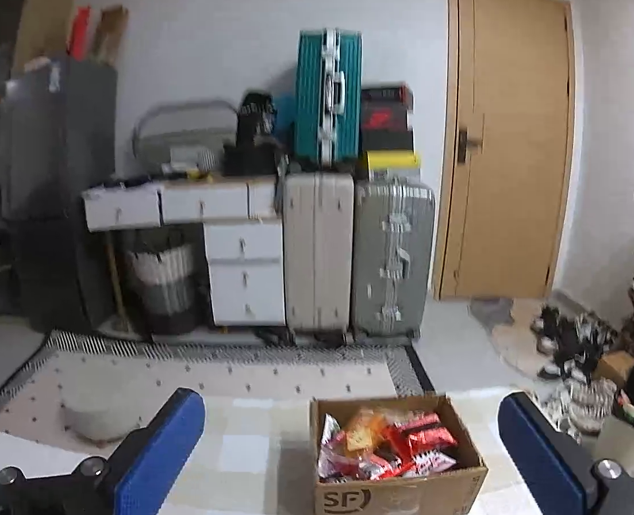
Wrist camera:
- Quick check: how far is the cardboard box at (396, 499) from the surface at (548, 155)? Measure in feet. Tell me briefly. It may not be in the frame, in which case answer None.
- Somewhere around 10.4 ft.
